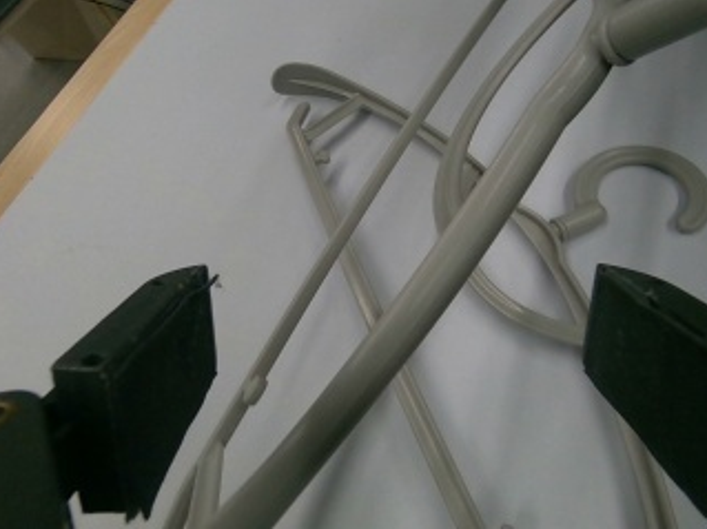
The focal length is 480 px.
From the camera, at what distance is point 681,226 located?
0.773ft

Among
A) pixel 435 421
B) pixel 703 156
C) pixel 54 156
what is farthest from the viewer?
pixel 54 156

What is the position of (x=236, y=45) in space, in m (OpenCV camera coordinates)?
(-0.104, -0.195, 0.424)

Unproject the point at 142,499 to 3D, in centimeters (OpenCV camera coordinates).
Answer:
(-3.2, 3.5, 7.2)

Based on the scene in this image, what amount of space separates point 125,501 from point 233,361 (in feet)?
0.682

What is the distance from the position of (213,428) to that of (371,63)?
277 millimetres

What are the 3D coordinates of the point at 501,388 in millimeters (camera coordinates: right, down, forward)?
(70, 58, 226)

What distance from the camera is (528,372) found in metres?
0.226

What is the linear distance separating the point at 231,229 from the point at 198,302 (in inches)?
9.34

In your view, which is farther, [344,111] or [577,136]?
[344,111]

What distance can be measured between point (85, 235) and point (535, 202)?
12.38 inches

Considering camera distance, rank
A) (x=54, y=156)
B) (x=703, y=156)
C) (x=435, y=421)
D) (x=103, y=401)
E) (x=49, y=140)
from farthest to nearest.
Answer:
1. (x=49, y=140)
2. (x=54, y=156)
3. (x=703, y=156)
4. (x=435, y=421)
5. (x=103, y=401)

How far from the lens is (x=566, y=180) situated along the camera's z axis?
26.9 centimetres

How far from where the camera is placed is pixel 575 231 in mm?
245

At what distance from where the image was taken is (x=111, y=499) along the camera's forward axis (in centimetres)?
6.8

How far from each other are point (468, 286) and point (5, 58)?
226.9 centimetres

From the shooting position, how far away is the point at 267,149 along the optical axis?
348 millimetres

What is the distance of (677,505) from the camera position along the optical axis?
7.34 inches

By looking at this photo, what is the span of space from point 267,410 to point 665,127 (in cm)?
26.9

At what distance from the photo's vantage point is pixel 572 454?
205 mm

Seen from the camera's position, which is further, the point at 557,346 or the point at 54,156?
the point at 54,156

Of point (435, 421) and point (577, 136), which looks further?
point (577, 136)

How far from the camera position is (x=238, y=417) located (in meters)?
0.253
